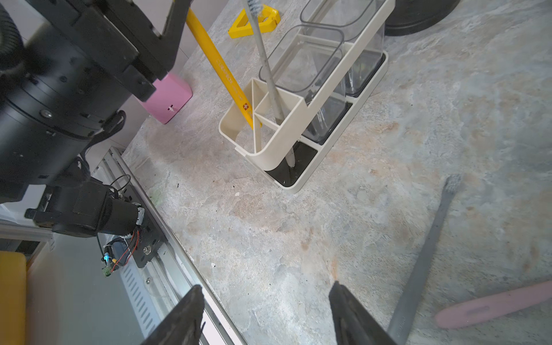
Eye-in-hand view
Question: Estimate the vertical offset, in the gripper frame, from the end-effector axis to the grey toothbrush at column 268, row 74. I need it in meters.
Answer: 0.092 up

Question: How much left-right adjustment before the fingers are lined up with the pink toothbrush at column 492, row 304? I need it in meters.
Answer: 0.196 right

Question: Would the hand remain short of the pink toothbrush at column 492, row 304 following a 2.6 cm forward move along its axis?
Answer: yes

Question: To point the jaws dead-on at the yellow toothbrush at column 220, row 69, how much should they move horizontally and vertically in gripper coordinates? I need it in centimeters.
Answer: 4.9 left, 9.6 up

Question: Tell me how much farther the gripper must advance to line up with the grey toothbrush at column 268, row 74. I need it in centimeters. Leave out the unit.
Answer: 15.7

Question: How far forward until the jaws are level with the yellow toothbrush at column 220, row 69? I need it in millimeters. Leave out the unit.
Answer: 159

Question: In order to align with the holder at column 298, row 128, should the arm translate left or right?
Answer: right

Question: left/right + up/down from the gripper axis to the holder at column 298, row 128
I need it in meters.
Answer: 0.031 right, 0.045 up

